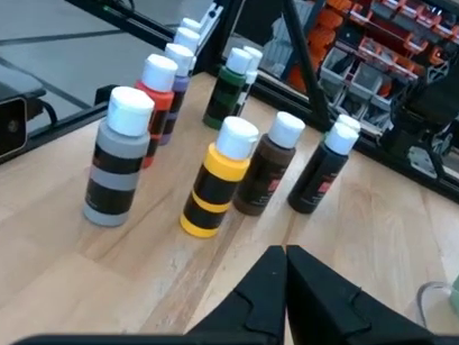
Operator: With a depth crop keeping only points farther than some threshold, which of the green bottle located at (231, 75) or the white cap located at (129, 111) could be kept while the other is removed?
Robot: the green bottle
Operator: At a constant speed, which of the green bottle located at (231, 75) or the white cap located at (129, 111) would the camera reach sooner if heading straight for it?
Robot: the white cap
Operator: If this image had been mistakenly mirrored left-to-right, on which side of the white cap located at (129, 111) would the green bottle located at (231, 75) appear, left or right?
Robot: left
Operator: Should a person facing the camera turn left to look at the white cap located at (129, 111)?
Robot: no
